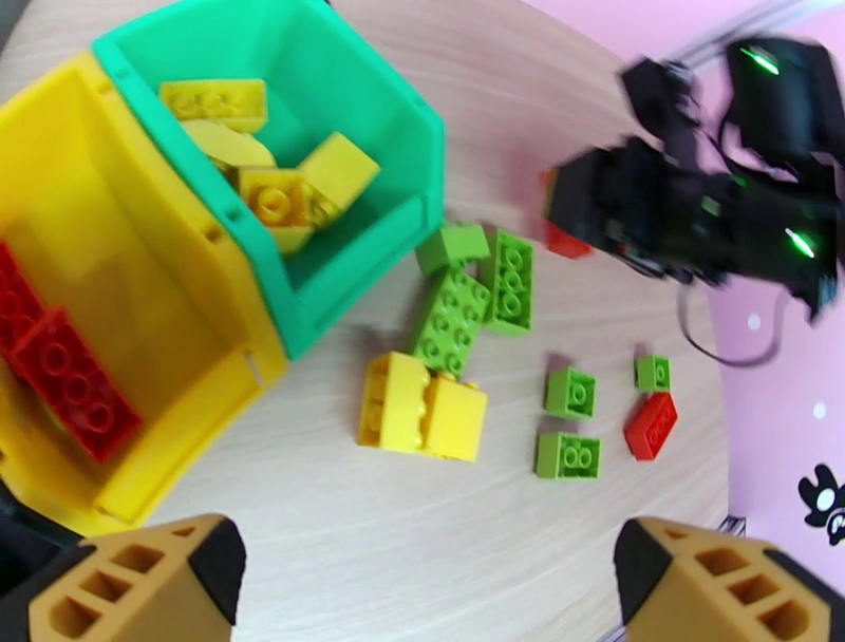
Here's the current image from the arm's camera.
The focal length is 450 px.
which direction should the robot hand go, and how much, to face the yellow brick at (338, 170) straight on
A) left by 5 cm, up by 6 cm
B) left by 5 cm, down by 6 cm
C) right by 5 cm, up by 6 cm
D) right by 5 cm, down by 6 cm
A)
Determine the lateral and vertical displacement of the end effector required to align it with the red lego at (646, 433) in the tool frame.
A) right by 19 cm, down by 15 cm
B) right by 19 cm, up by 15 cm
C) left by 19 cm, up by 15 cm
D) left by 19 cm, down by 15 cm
A)
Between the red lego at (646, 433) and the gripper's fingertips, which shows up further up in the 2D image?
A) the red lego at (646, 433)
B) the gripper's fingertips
A)
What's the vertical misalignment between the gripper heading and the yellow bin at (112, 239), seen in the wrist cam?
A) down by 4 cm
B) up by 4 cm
B)
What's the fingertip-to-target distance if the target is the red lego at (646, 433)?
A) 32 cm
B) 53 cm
A)
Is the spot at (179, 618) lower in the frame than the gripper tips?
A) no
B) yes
B)
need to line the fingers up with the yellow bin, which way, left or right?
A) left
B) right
A)
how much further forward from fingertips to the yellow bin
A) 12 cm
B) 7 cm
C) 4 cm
A)
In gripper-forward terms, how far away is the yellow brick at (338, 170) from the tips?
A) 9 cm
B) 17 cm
B)
